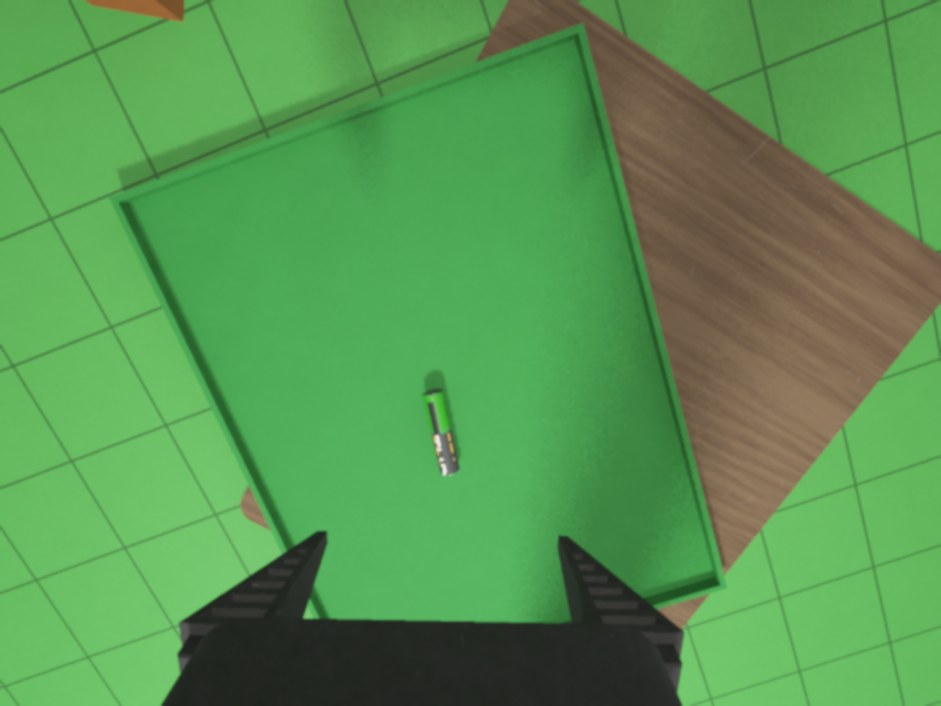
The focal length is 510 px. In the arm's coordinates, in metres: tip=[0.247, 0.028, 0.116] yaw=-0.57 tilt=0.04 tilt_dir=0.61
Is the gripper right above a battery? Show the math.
Battery: at (441, 430)
Going straight down, the gripper lands at: (449, 423)
Offset right in the picture ≈ -0.003 m
Offset up in the picture ≈ -0.002 m
Picture right, in the arm's axes = (cos(yaw), sin(yaw)) = (cos(-0.57), sin(-0.57)) = (0.842, -0.540)
Picture up, in the arm's axes = (-sin(yaw), cos(yaw)) = (0.540, 0.842)
Move = offset right · picture right + offset up · picture up = -0.003 · (0.842, -0.540) + (-0.002) · (0.540, 0.842) = (-0.004, 0.000) m
New position = tip + move = (0.247, 0.028) + (-0.004, 0.000) = (0.243, 0.028) m
Distance to move = √((-0.004)² + 0.000²) = 0.004 m
Lined up (within 0.02 m)? 0.004 < 0.02, so yes
